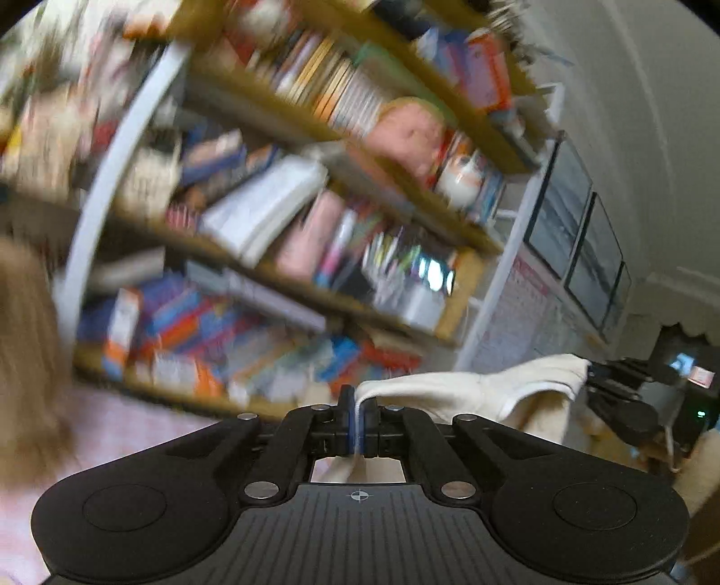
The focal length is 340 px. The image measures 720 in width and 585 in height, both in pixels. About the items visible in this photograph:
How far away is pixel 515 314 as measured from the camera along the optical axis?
61.72 inches

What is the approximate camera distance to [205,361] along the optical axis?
0.633 metres

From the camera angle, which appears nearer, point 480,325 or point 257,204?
point 257,204

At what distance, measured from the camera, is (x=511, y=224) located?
889 mm

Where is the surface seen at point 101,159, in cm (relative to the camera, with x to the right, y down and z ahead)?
(-44.7, -25.8, 40.6)

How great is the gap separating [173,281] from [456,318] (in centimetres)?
71.0

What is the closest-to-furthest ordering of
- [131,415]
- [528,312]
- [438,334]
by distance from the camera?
[131,415] < [438,334] < [528,312]

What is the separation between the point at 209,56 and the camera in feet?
1.424

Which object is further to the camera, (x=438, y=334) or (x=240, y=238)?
(x=438, y=334)

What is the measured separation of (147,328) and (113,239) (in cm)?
18.7

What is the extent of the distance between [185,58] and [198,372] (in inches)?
23.56

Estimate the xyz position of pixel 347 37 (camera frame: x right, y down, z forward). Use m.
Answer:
(-0.030, -0.599, 0.563)

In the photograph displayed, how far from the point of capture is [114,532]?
3.7cm

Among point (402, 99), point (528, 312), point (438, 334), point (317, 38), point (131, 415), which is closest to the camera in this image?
point (131, 415)

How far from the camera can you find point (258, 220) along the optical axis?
0.546 m

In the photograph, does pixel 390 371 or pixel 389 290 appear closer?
pixel 389 290

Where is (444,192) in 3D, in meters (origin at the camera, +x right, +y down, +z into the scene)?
(0.196, -0.273, 0.745)

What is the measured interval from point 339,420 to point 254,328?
0.620 m

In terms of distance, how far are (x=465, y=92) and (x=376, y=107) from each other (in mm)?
245

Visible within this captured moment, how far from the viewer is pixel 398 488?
0.201 ft

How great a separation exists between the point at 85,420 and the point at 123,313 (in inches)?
7.60

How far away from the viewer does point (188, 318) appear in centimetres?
59.9

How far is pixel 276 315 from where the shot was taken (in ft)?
2.021
